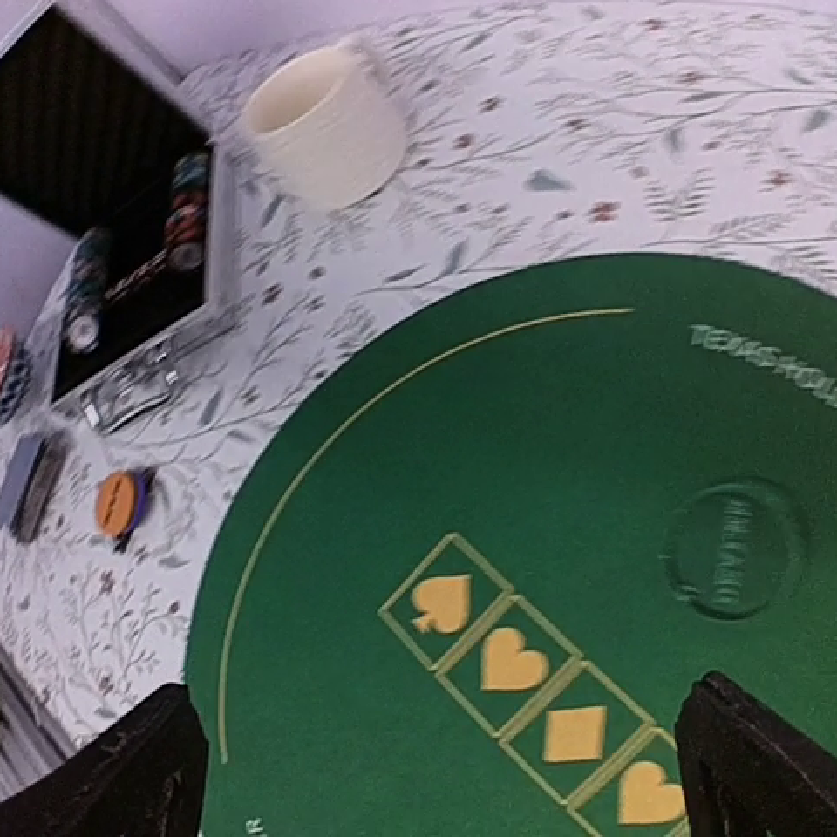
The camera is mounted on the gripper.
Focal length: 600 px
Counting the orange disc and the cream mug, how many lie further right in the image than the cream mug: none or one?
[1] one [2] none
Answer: [2]
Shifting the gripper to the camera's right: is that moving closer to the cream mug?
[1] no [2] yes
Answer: [1]
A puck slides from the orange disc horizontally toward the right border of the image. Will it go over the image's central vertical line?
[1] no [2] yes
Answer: [2]
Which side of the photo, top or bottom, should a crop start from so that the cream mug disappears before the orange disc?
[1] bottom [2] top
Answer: [2]
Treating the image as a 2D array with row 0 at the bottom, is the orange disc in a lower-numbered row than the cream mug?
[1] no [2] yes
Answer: [2]
